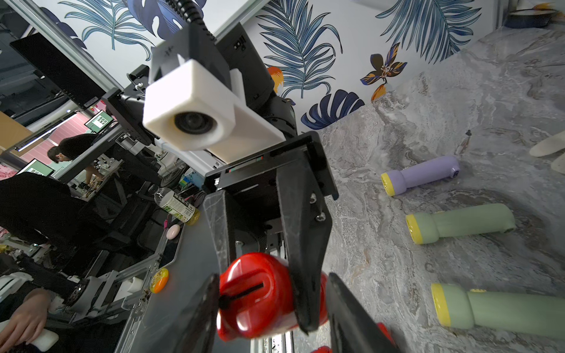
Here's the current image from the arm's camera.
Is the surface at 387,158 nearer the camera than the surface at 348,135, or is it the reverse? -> The surface at 387,158
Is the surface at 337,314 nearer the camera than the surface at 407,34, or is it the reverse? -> The surface at 337,314
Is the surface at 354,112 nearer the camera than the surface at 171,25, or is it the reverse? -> The surface at 171,25
